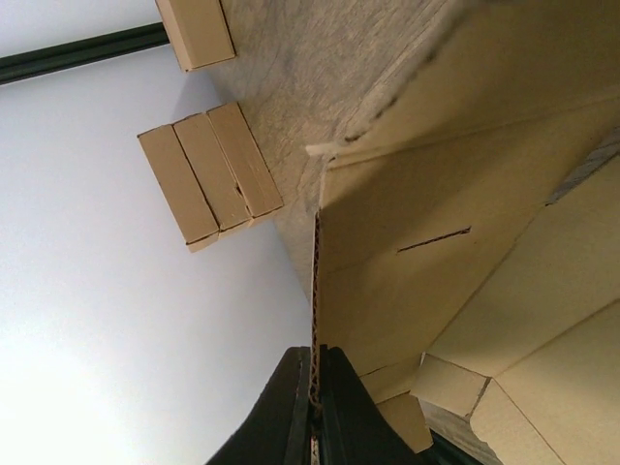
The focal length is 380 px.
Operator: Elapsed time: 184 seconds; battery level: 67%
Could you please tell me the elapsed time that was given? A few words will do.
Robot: 184 seconds
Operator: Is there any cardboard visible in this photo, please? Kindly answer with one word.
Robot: Yes
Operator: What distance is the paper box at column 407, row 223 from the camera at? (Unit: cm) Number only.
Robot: 12.5
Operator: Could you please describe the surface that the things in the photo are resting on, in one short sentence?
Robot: They are resting on a brownish, wood-like surface beside a pale wall.
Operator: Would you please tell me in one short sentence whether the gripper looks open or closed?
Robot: The gripper looks closed, with its dark fingers together at the edge of the cardboard.
